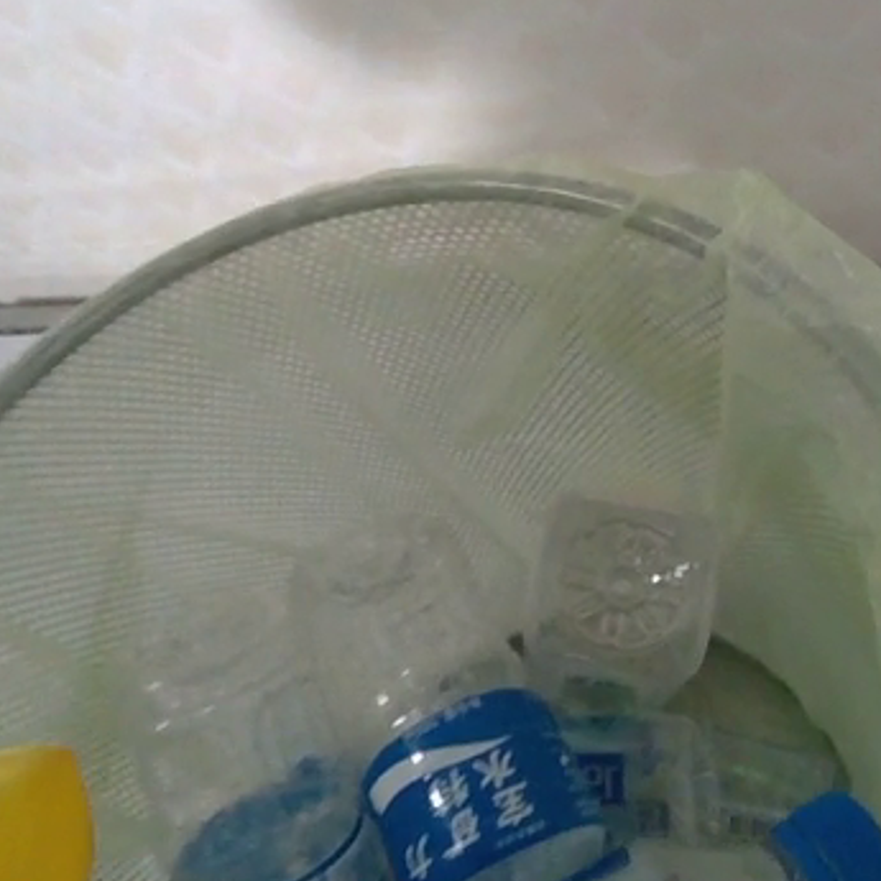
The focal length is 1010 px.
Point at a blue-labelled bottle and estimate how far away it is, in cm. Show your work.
Position in the image: (473, 790)
Edges: (357, 751), (523, 685)
Apparent size = sqrt((523 - 357)**2 + (751 - 685)**2) = 179 px
Physical size ~ 5.4 cm
Distance = focal length * physical size / apparent size = 1010 * 5.4 / 179 = 30.5 cm
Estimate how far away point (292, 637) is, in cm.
30.3
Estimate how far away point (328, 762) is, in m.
0.305
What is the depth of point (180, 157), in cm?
57.1
